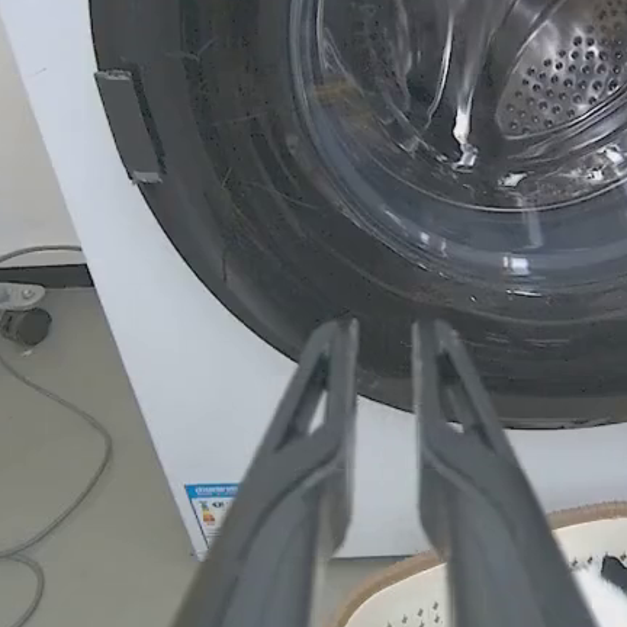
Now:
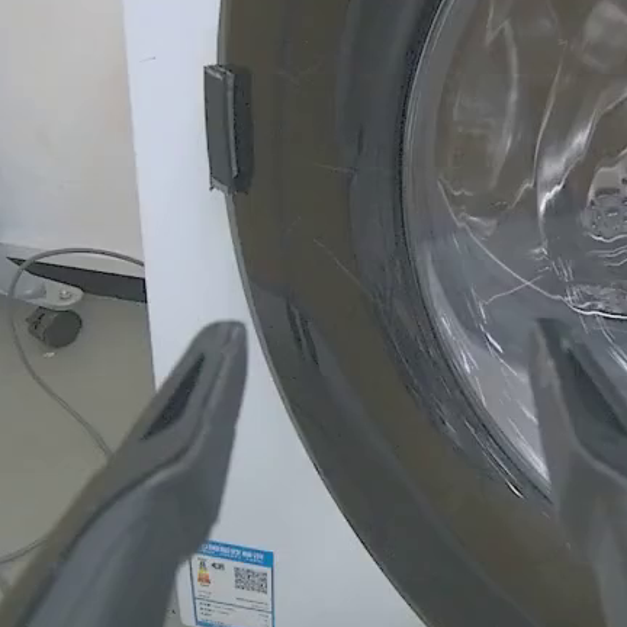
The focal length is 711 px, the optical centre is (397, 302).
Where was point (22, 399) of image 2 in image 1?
[11, 399]
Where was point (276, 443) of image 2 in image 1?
[241, 387]
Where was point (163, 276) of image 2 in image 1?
[103, 262]
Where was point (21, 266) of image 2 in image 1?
out of view
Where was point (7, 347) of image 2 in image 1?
out of view
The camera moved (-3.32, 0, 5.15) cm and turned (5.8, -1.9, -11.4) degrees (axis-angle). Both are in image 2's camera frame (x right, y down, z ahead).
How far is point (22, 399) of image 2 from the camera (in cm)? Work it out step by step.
Match in image 1: (11, 399)
Lens distortion: small
Corrected for the turn = (11, 399) rotated by (-5.8, 1.9, 11.4) degrees = (17, 394)
Parallax in x = 17 - 22 = -5 px, too small to triangulate
Depth ≈ 88.7 cm
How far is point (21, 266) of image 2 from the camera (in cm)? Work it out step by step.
Match in image 1: out of view, so can't triangulate
Depth ≈ 105.9 cm
